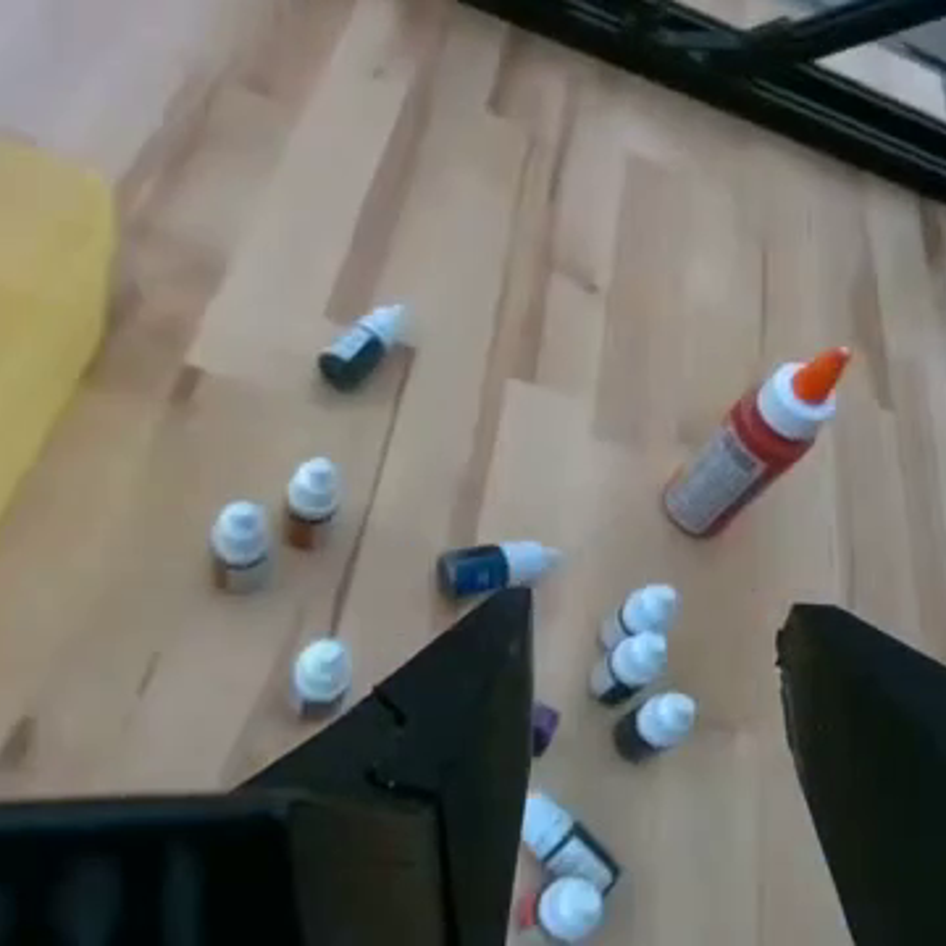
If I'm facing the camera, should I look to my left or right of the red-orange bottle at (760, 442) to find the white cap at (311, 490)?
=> right
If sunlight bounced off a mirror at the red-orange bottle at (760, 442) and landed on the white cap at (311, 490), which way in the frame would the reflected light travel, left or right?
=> left
